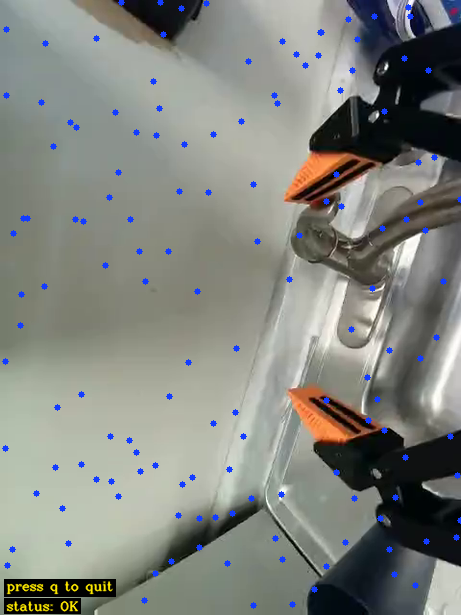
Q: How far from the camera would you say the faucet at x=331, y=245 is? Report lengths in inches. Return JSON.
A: {"value_in": 10.2}
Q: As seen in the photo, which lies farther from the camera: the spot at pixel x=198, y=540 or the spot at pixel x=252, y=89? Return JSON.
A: {"value": "spot at pixel x=198, y=540"}
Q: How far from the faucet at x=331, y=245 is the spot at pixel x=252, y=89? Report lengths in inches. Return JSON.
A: {"value_in": 8.9}
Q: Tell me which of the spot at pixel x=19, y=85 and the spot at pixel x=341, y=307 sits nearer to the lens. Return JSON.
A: {"value": "spot at pixel x=19, y=85"}
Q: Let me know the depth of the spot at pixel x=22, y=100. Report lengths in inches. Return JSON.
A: {"value_in": 6.8}
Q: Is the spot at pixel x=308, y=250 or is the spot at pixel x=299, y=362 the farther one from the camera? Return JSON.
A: {"value": "spot at pixel x=299, y=362"}
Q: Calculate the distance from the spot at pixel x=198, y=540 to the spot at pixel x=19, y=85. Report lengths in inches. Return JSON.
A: {"value_in": 28.0}
